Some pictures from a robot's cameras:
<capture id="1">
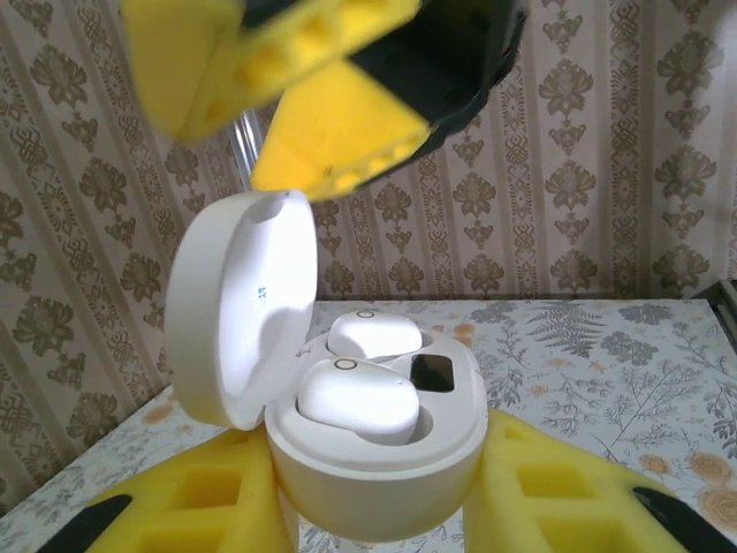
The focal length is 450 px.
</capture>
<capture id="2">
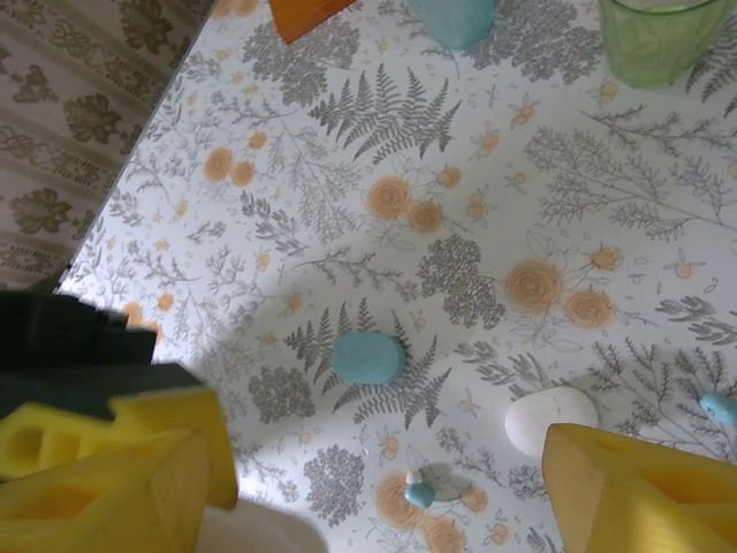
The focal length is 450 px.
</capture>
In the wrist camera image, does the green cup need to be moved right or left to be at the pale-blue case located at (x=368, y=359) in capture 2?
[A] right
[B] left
[B]
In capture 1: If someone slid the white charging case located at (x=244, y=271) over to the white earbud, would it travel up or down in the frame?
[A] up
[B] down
[B]
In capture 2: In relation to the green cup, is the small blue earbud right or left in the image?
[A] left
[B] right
[A]
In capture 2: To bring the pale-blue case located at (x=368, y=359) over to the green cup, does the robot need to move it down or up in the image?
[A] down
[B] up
[B]
